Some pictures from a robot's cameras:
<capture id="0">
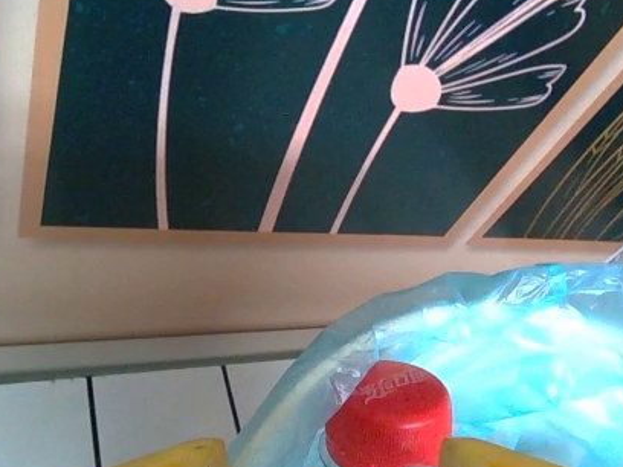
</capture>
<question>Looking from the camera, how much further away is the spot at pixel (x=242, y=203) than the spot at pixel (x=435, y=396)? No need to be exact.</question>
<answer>~249mm</answer>
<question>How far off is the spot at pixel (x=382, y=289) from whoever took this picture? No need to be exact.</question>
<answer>~543mm</answer>
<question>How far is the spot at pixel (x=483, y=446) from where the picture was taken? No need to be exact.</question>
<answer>~86mm</answer>
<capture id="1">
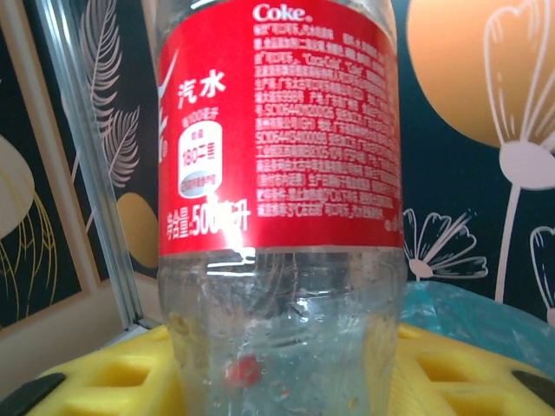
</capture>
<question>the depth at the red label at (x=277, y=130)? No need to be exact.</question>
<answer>~69mm</answer>
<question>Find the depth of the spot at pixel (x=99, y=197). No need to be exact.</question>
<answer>~760mm</answer>
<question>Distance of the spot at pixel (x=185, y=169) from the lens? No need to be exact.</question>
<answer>~73mm</answer>
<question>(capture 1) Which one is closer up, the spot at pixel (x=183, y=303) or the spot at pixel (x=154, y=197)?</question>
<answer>The spot at pixel (x=183, y=303)</answer>
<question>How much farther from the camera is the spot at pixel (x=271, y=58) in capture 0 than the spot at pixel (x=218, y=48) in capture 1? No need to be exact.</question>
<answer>238mm</answer>
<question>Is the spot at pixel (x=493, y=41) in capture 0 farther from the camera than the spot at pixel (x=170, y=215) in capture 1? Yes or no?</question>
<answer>Yes</answer>
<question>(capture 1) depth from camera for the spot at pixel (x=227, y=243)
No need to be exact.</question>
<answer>~67mm</answer>
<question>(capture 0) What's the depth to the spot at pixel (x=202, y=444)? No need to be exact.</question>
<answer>~86mm</answer>
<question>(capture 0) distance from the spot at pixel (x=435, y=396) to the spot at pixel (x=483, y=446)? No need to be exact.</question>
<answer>~60mm</answer>
